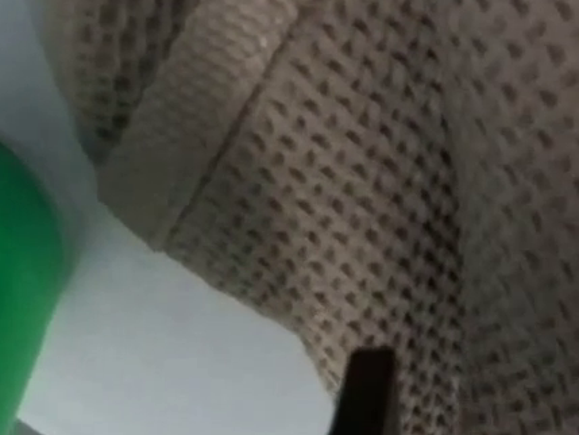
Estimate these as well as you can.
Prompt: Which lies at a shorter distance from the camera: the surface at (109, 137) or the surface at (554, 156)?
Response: the surface at (554, 156)

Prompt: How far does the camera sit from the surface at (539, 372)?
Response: 0.138 meters

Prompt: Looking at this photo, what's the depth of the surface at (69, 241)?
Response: 0.238 meters

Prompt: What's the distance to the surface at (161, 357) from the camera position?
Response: 0.253 meters

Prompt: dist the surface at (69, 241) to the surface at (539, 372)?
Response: 0.132 meters

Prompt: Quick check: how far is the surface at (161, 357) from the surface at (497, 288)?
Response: 0.129 meters

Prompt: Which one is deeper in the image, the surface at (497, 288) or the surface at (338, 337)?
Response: the surface at (338, 337)

